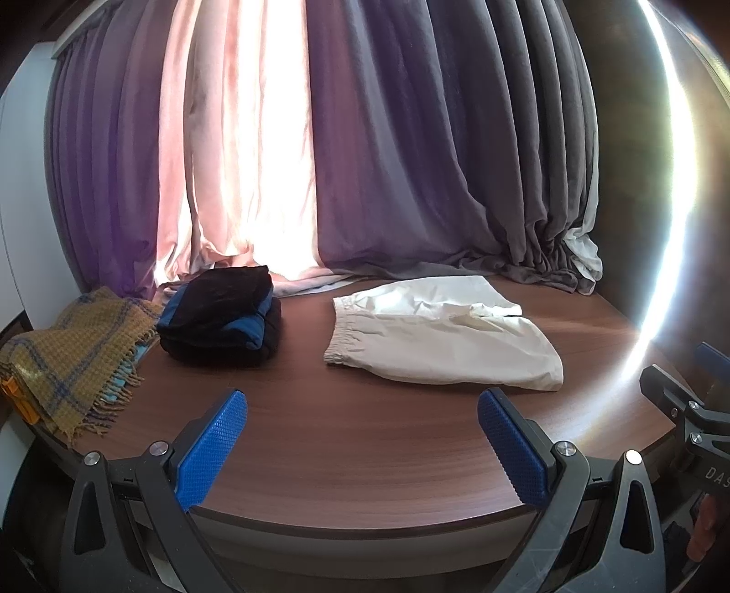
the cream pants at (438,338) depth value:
50 centimeters.
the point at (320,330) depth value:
58 centimeters.
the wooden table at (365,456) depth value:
32 centimeters.
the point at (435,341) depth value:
49 centimeters.
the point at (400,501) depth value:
26 centimeters.
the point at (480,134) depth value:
53 centimeters.
